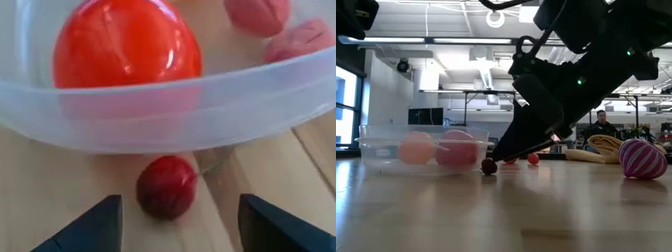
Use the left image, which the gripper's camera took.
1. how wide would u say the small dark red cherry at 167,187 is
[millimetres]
Around 25 millimetres
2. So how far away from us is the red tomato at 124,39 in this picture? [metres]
Around 0.111 metres
